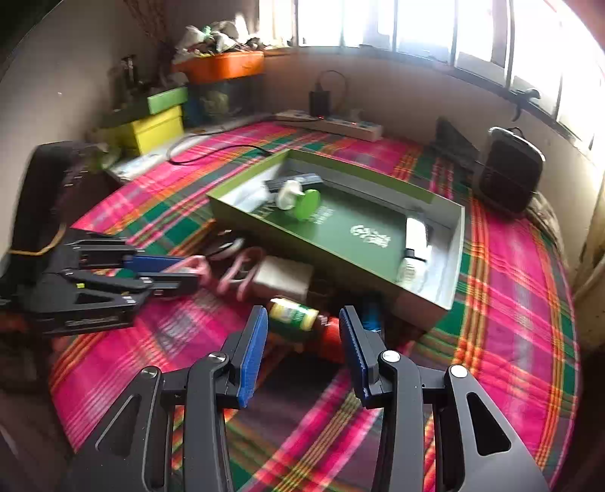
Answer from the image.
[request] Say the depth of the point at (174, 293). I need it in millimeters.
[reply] about 157 millimeters
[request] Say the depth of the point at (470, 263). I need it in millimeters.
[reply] about 202 millimeters
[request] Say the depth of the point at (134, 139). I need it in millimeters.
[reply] about 407 millimeters
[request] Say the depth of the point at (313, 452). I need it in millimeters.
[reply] about 102 millimeters
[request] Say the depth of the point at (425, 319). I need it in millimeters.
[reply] about 148 millimeters
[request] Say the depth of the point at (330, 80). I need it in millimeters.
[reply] about 478 millimeters
